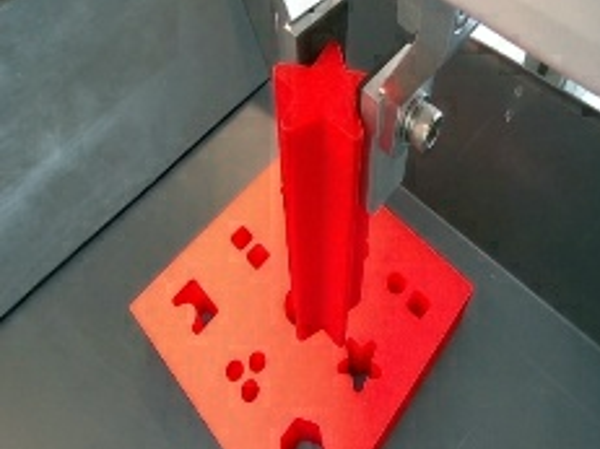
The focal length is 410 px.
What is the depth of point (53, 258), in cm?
44.7
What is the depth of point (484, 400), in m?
0.378
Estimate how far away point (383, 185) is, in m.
0.134
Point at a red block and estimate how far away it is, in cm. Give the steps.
Pixel: (219, 317)
Opposite edges: (199, 236), (390, 427)
Size in pixels = √((390 − 199)² + (427 − 236)²) = 270 px
Real size ≈ 22.8 cm
Distance from the camera = focal length × real size / size in pixels = 410 × 22.8 / 270 = 34.6 cm
